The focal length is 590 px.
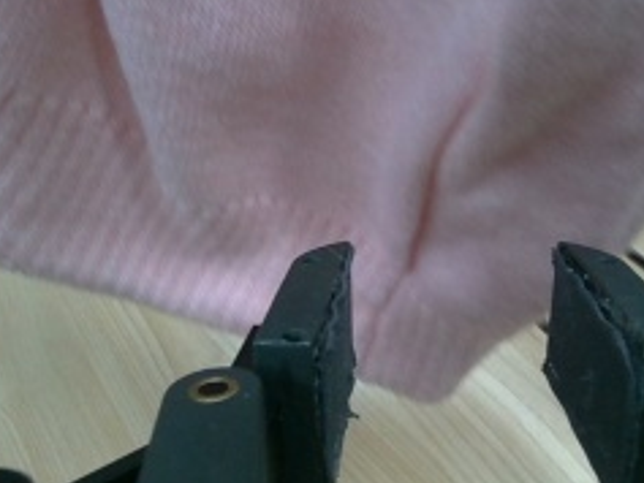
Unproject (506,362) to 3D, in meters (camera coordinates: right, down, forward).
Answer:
(0.080, 0.052, 0.246)

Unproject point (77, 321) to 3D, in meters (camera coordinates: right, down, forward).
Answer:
(-0.114, 0.038, 0.298)

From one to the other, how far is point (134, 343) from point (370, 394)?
11.3 centimetres

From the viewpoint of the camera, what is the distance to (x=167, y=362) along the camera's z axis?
0.27m

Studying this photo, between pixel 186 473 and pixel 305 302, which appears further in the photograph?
pixel 305 302

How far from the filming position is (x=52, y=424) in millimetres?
263

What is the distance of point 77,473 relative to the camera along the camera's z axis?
247mm

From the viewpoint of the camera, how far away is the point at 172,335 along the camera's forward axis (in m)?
0.28

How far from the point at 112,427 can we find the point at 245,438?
0.22m

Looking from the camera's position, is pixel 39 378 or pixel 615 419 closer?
pixel 615 419

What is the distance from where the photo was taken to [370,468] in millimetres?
228

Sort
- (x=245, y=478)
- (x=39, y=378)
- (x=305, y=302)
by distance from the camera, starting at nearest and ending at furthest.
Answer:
1. (x=245, y=478)
2. (x=305, y=302)
3. (x=39, y=378)

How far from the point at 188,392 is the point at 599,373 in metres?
0.05

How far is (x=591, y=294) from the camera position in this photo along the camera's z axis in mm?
81

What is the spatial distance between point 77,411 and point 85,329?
0.04m

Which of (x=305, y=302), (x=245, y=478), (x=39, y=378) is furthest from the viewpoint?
(x=39, y=378)

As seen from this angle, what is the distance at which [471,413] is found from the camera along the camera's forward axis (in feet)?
0.77

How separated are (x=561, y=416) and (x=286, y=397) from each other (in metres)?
0.19

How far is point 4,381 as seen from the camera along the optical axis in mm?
282

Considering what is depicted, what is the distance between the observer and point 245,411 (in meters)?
0.07

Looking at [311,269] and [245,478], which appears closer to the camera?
[245,478]

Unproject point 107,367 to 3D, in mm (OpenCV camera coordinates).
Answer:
(-94, 57, 278)

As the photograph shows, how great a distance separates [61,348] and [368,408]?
146 mm
